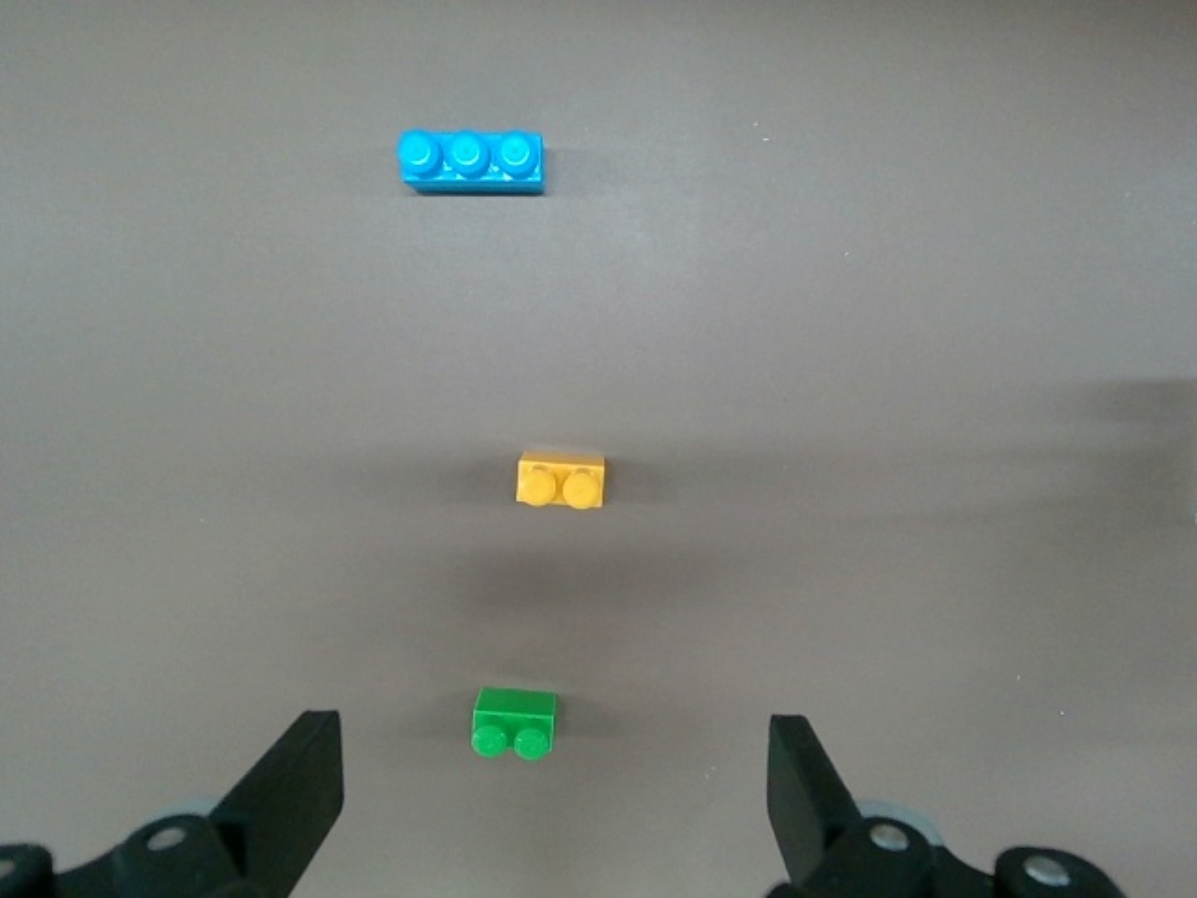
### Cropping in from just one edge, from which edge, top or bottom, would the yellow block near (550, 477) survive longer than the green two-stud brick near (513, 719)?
bottom

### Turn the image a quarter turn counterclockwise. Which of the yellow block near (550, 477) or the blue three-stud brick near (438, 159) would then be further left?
the blue three-stud brick

